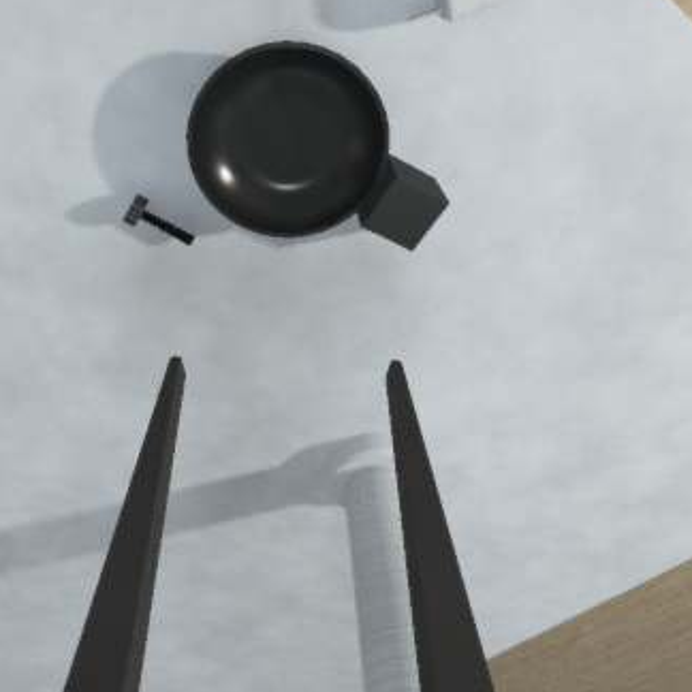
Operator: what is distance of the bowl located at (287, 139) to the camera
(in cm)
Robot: 29
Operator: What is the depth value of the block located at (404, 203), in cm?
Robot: 29
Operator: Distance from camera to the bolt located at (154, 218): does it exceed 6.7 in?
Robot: Yes
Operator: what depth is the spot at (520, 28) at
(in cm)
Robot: 26
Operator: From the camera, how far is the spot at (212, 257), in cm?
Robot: 34
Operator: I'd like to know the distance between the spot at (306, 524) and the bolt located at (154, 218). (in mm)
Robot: 357
